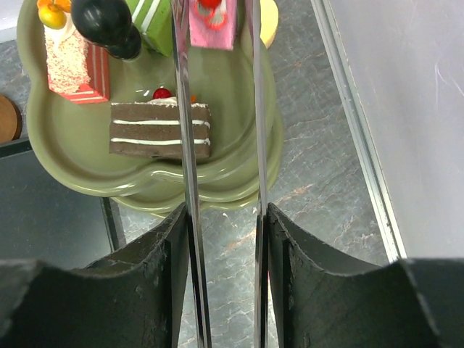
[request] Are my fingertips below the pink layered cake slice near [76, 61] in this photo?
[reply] Yes.
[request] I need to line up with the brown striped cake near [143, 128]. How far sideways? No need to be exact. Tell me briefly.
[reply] Something like 0.05 m to the left.
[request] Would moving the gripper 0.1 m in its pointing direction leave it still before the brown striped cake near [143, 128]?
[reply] No
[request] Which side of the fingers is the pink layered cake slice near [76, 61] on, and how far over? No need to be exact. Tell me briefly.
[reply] Estimate: 0.10 m to the left.
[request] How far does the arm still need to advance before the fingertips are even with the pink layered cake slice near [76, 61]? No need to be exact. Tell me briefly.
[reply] Looks like 0.09 m.
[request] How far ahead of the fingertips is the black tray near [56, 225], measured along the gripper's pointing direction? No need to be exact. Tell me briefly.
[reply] About 0.15 m.
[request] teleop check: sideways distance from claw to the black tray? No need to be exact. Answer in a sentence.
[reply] My estimate is 0.28 m to the left.
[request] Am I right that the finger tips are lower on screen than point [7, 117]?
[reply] Yes.
